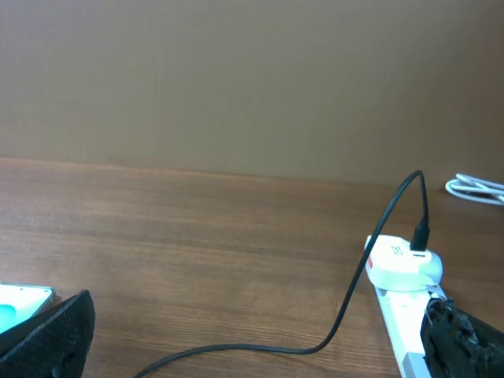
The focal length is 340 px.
(1) Estimate the distance from the camera to the phone.
(1) 14.9 cm
(2) 31.8 cm
Solution: (2) 31.8 cm
(2) Figure out whether the phone lies left or right of the hand.
(1) left
(2) right
Solution: (1) left
